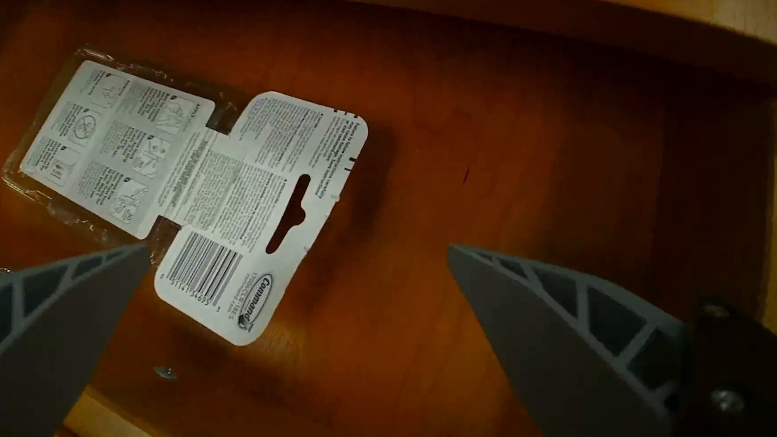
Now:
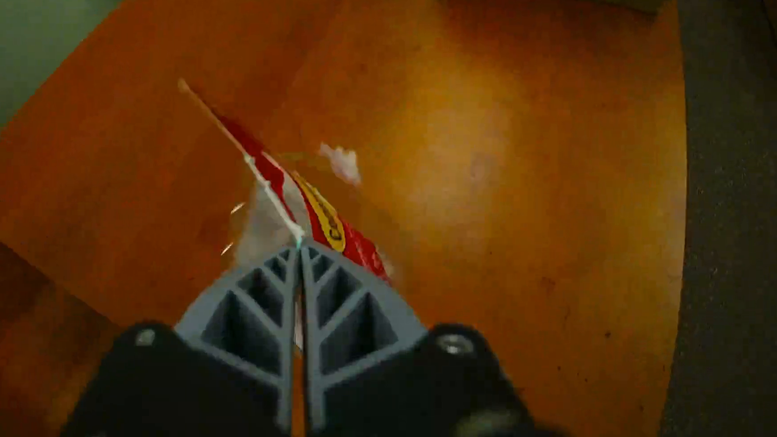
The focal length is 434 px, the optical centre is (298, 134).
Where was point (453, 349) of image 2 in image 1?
on the gripper
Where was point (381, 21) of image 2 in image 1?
out of view
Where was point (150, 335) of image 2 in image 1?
on the gripper
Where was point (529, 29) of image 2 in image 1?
out of view
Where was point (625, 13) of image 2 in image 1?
out of view
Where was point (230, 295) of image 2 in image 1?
on the gripper
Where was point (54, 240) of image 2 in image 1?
out of view
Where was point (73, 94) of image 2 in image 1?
out of view
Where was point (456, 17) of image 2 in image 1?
out of view
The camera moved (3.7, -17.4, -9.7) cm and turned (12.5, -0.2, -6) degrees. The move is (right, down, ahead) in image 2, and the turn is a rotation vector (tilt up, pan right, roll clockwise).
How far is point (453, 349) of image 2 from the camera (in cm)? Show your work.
Match in image 1: it moves with the camera, so can't triangulate
Depth ≈ 7.2 cm
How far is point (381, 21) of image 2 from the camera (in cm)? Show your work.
Match in image 1: out of view, so can't triangulate
Depth ≈ 38.9 cm
